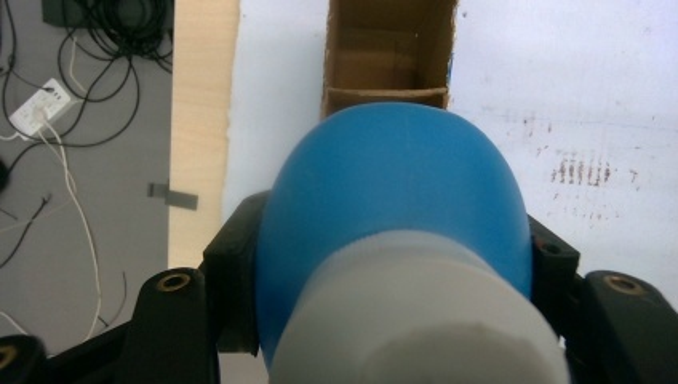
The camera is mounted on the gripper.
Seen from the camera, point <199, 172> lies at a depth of 19 in.
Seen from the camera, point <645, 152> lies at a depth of 17 in.
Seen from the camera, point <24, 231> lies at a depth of 50 in.
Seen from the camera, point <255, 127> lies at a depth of 18 in.
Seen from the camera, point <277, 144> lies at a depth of 18 in.
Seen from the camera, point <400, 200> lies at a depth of 3 in.
